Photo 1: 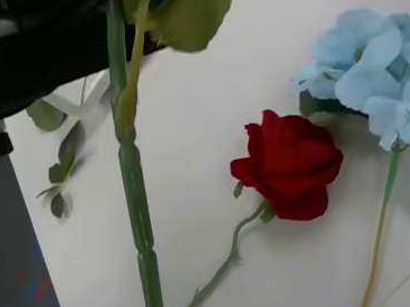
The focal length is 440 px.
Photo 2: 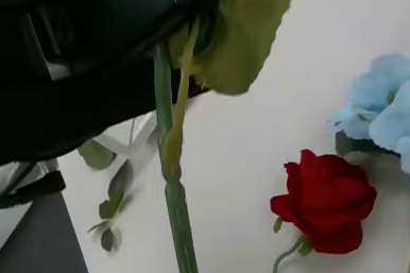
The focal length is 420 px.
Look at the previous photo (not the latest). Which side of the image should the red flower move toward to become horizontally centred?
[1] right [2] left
[2]
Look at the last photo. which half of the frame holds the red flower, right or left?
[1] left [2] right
[2]
